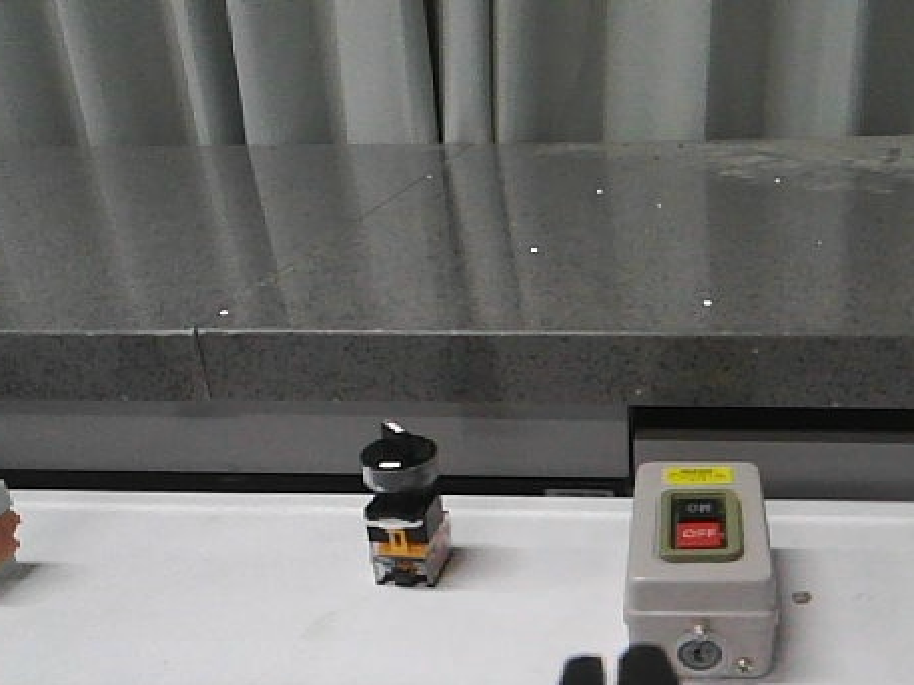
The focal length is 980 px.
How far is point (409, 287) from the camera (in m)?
0.573
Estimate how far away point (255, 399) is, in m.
0.521
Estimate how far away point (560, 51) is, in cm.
104.3
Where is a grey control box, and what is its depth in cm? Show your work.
Position in the image: (700, 601)
Edge pixels: (628, 569), (772, 569)
Size in pixels = 772 - 628 = 144 px
Physical size: about 5.5 cm
Depth = focal length * physical size / size in pixels = 980 * 5.5 / 144 = 37.4 cm
